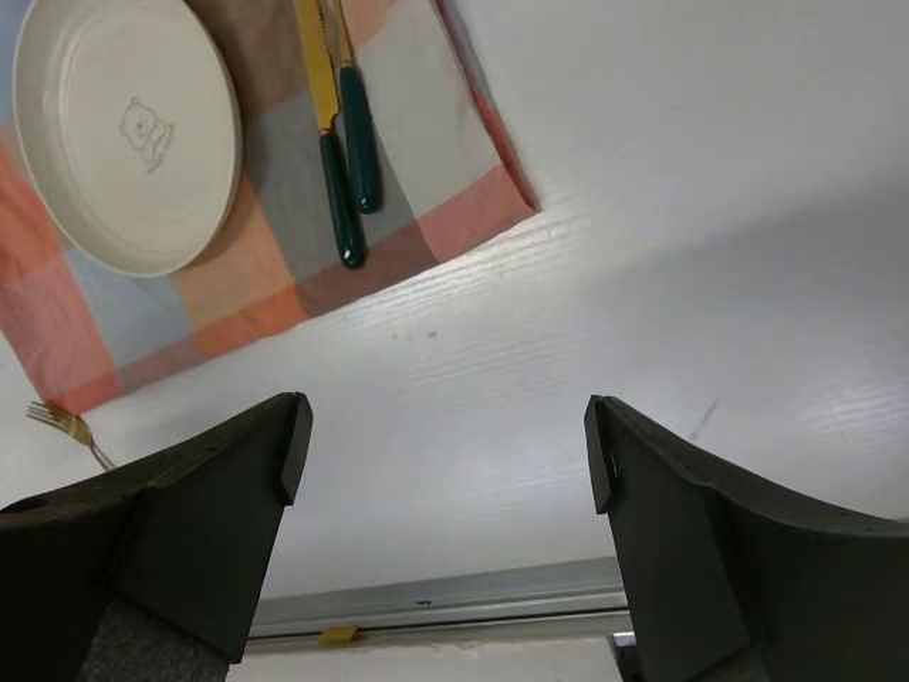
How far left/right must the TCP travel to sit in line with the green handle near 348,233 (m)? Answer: 0.068 m to the left
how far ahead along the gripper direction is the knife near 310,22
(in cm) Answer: ~26.7 cm
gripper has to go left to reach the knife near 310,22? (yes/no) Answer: Yes
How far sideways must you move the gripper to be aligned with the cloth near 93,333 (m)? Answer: 0.306 m to the left
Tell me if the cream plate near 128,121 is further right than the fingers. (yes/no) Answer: No
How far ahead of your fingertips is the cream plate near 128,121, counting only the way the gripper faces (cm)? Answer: ~28.4 cm
